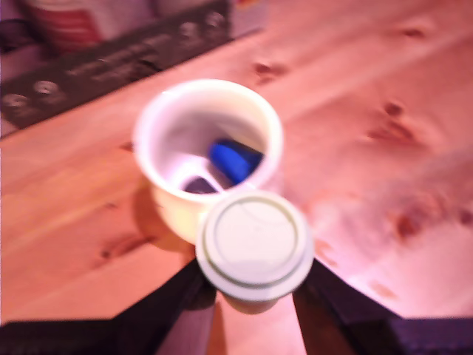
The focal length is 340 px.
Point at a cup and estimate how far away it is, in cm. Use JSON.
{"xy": [197, 112], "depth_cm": 22.9}
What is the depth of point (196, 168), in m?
0.278
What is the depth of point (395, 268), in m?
0.249
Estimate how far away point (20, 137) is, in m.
0.305
